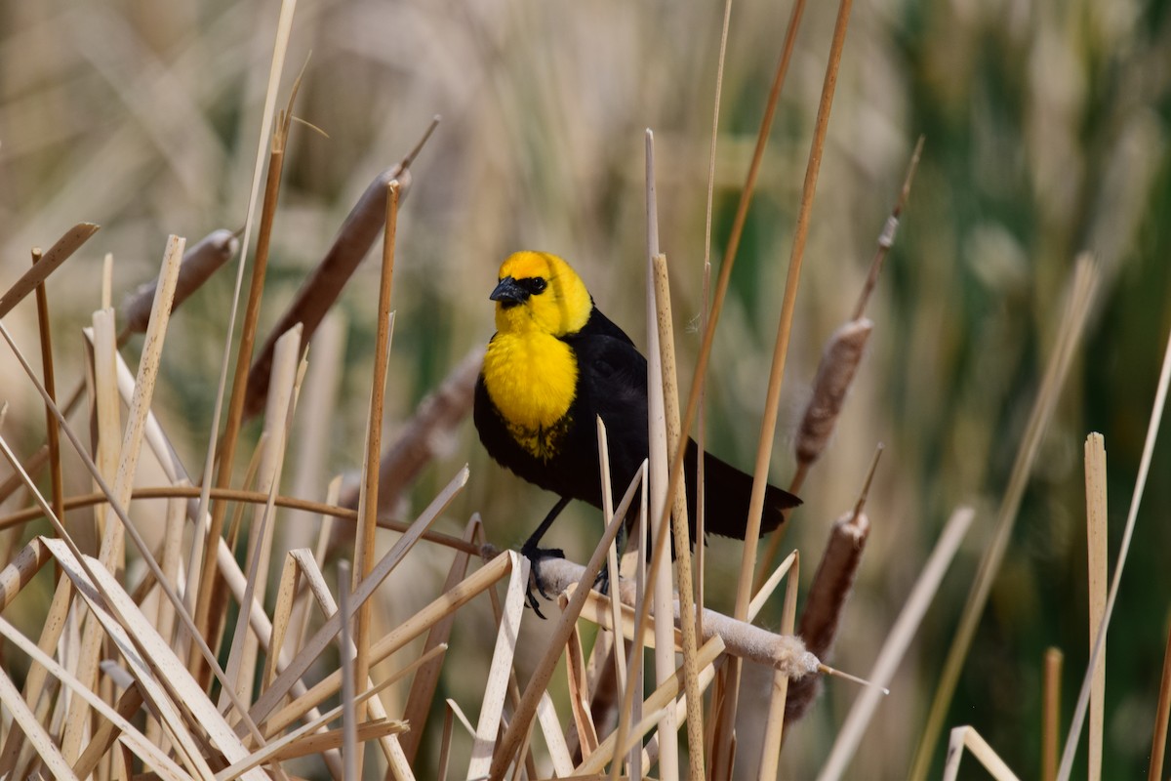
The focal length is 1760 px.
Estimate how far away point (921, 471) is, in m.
1.635
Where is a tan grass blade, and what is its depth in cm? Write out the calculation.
Position in the image: (125, 470)
Edge pixels: (69, 760), (172, 235)
Span in pixels = √((172 − 69)² + (760 − 235)²) = 535 px
Real span ≈ 28.7 cm
Depth = focal length × real span / span in pixels = 1760 × 28.7 / 535 = 94.4 cm
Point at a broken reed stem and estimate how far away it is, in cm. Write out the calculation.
Position in the image: (376, 447)
Edge pixels: (357, 770), (390, 185)
Span in pixels = √((390 − 357)² + (770 − 185)²) = 586 px
Real span ≈ 29.9 cm
Depth = focal length × real span / span in pixels = 1760 × 29.9 / 586 = 89.8 cm
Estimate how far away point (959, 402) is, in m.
1.629
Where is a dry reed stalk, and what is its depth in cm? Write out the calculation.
Position in the image: (239, 387)
Edge pixels: (197, 677), (281, 12)
Span in pixels = √((281 − 197)² + (677 − 12)²) = 670 px
Real span ≈ 37.1 cm
Depth = focal length × real span / span in pixels = 1760 × 37.1 / 670 = 97.5 cm
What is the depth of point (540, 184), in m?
1.679
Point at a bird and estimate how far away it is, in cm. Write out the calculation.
Position in the image: (572, 391)
Edge pixels: (491, 297), (740, 539)
Span in pixels = √((740 − 491)² + (539 − 297)²) = 347 px
Real span ≈ 24.9 cm
Depth = focal length × real span / span in pixels = 1760 × 24.9 / 347 = 126.3 cm
